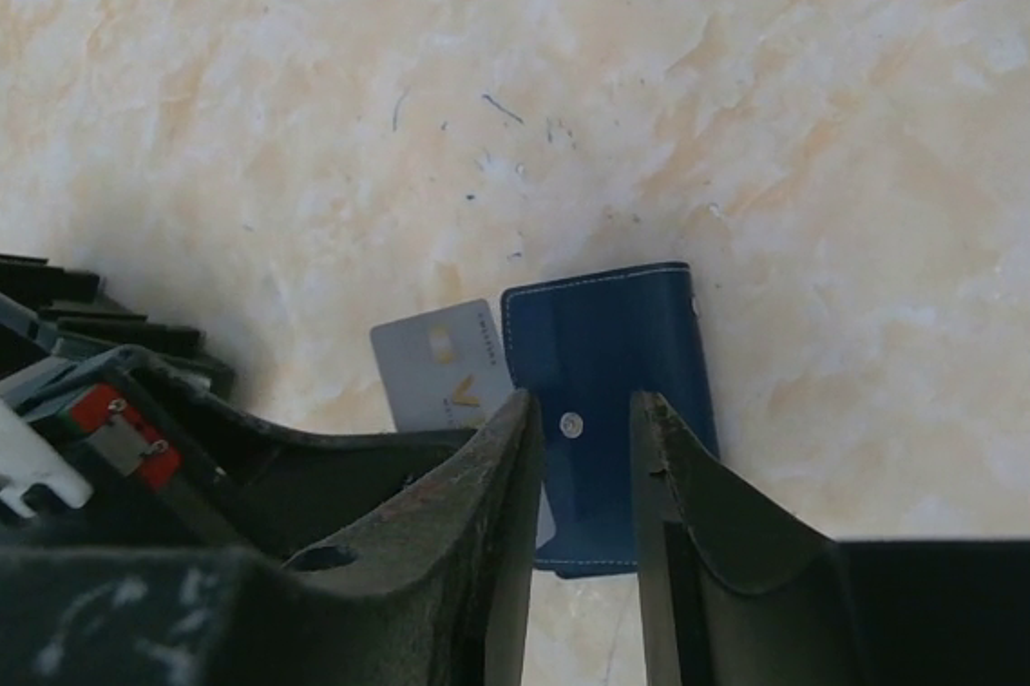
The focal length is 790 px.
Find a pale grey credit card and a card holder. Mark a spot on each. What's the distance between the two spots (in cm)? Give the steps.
Pale grey credit card: pixel (440, 366), depth ≈ 24.3 cm
Card holder: pixel (609, 382), depth ≈ 27.5 cm
Offset in the image plane ≈ 5.3 cm
Depth offset = 27.5 - 24.3 = 3.2 cm
Straight-line distance = sqrt(offset in the image plane^2 + depth offset^2) = sqrt(5.3^2 + 3.2^2) = 6.2 cm
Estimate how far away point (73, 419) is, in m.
0.127
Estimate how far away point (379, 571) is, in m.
0.068
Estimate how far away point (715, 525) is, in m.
0.084
